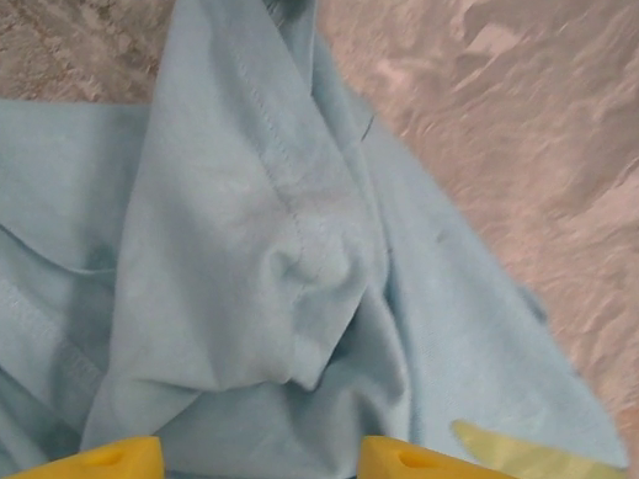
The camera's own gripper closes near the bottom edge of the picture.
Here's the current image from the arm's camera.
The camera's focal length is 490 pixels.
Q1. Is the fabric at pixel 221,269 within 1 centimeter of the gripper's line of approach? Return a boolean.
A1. false

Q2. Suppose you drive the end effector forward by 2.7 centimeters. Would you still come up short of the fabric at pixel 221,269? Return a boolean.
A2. true

